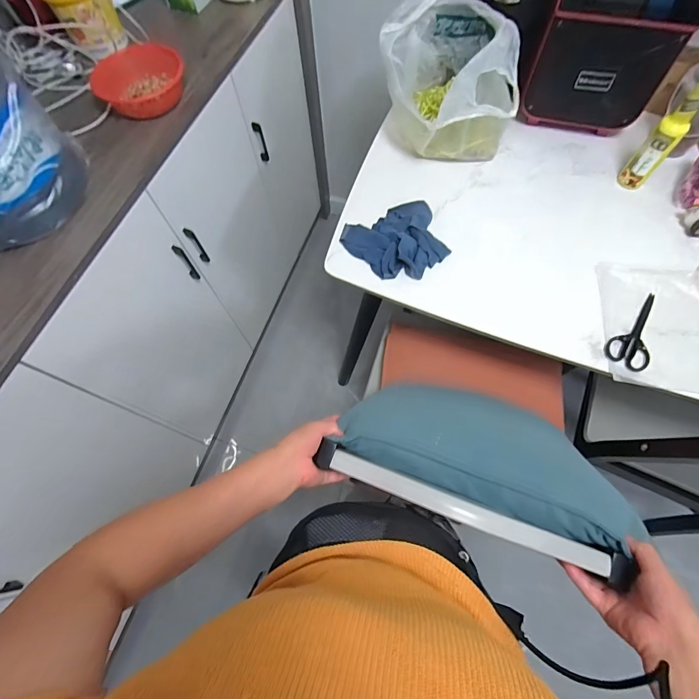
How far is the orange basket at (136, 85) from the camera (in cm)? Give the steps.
Edges: (90, 82), (183, 82)
Actual span ~ 19.9 cm
Span in pixels = 183 - 90 = 93 px
Focal length ~ 380 px
Distance = focal length * actual span / span in pixels = 380 * 19.9 / 93 = 81.3 cm
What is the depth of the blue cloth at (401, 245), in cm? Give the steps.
Edges: (341, 244), (431, 211)
Actual span ~ 19.6 cm
Span in pixels = sqrt((431 - 341)**2 + (244 - 211)**2) = 96 px
Distance = focal length * actual span / span in pixels = 380 * 19.6 / 96 = 77.6 cm
